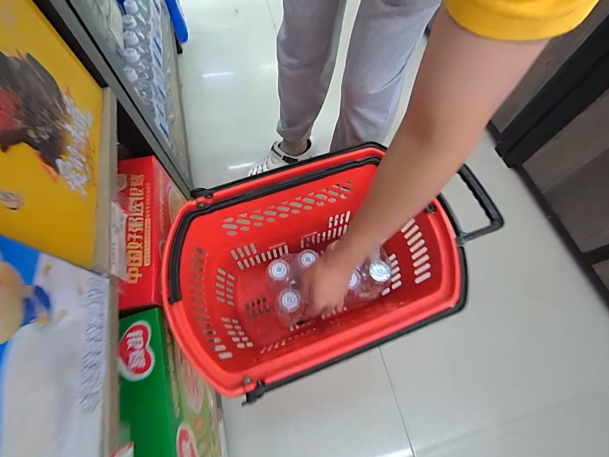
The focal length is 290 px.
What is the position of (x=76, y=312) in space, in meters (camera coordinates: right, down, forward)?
(-0.194, 0.071, 0.252)

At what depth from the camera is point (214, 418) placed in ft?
1.86

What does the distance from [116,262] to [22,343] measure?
0.464 ft

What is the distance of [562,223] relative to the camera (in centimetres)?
88.8

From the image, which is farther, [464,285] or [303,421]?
[303,421]

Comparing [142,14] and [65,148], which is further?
[142,14]

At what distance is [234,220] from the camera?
1.879 ft

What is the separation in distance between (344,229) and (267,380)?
46.8 cm

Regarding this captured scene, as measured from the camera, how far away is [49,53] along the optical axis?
1.053 feet

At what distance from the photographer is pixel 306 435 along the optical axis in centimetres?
76.8

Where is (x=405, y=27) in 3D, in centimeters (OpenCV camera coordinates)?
(14.9, -29.4, 42.3)

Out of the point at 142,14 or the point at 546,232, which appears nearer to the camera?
the point at 142,14

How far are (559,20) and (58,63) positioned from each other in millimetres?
463

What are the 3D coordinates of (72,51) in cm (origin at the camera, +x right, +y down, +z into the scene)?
(-28.8, -22.1, 36.5)

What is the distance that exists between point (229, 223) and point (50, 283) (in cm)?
35.5

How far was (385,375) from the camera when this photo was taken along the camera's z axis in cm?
77.7

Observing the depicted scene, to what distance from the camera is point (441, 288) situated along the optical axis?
1.553ft

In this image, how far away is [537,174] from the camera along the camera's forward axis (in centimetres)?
94.1

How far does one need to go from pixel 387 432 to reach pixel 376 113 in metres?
0.74

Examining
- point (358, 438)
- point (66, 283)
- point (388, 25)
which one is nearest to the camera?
point (66, 283)

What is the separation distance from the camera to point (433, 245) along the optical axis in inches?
20.44

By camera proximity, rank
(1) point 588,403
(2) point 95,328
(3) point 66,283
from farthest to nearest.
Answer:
(1) point 588,403, (2) point 95,328, (3) point 66,283

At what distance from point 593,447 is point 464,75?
3.659 ft
